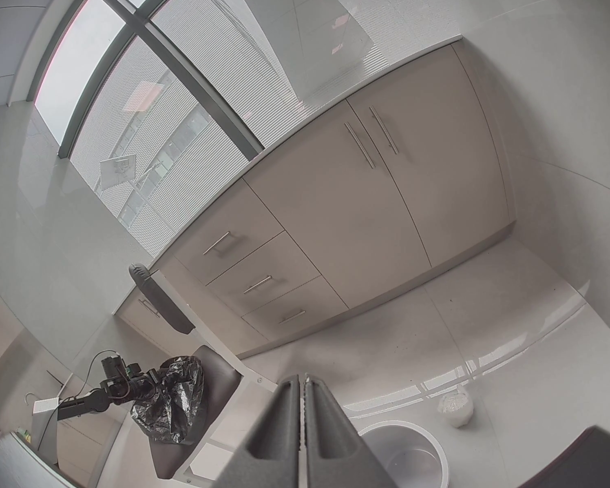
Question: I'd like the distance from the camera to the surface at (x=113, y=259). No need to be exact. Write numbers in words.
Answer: forty-five inches

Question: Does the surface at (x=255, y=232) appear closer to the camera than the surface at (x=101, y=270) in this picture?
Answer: yes

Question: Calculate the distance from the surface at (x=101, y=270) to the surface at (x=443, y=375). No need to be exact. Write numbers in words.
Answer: seventy-five inches

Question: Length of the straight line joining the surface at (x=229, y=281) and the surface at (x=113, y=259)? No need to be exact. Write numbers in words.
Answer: forty-three inches

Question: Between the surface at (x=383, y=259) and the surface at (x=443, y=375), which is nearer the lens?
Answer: the surface at (x=443, y=375)

